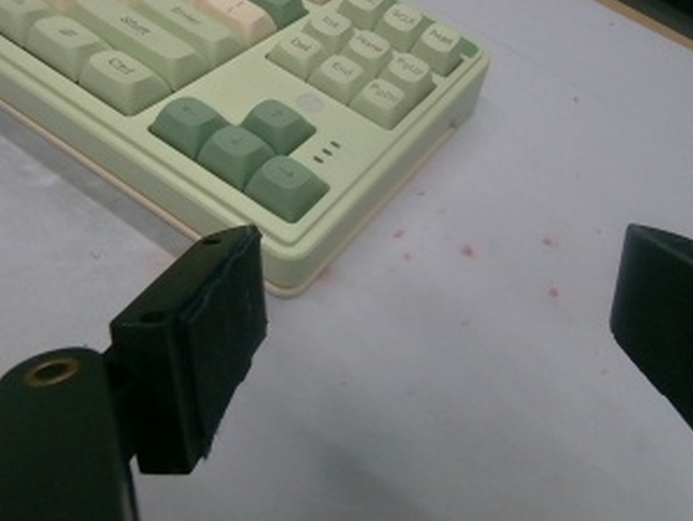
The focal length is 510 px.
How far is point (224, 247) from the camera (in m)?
0.09
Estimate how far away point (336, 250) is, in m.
0.17
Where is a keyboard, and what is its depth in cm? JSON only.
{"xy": [249, 87], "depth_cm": 18.2}
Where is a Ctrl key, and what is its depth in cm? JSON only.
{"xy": [117, 80], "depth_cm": 15.8}
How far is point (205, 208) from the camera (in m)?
0.15
